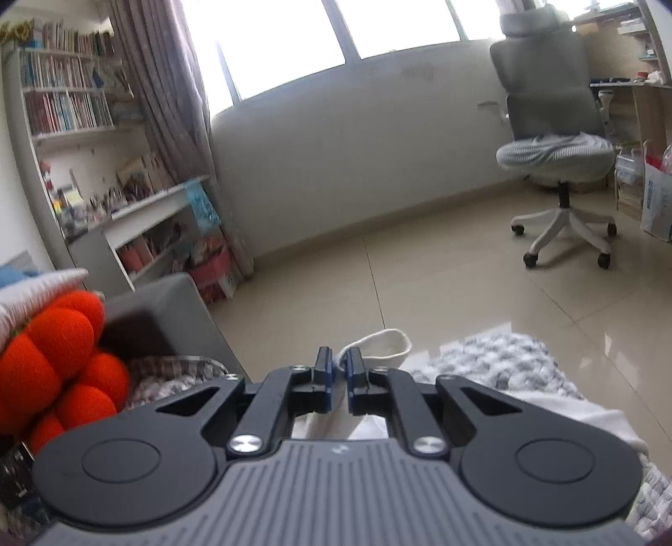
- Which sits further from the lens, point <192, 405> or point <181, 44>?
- point <181, 44>
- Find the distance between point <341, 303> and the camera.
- 1.35 meters
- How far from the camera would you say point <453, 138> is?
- 1.72 meters
